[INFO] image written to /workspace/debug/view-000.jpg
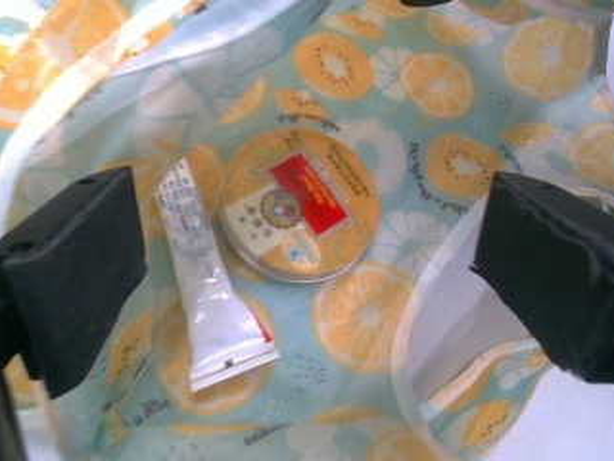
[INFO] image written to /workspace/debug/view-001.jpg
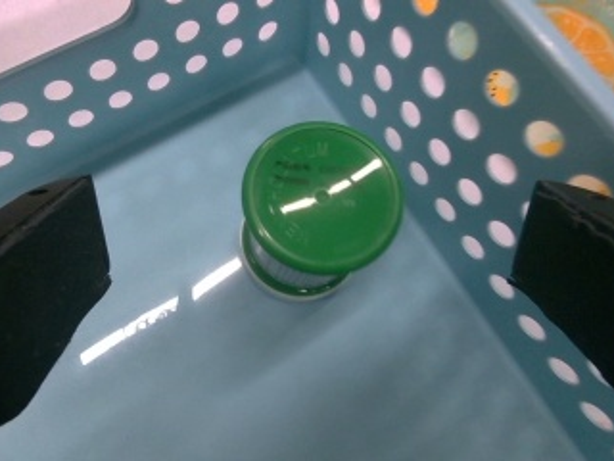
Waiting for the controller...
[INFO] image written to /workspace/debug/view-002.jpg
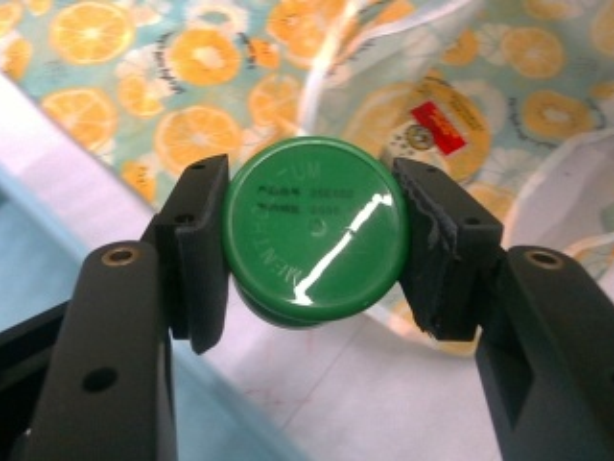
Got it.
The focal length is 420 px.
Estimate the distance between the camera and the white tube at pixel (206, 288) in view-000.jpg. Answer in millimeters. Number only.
165
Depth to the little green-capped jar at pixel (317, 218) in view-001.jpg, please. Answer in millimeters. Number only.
100
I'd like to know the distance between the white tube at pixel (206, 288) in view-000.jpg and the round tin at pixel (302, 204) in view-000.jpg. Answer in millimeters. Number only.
54
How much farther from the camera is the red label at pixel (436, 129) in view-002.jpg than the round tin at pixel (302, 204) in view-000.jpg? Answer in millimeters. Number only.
72
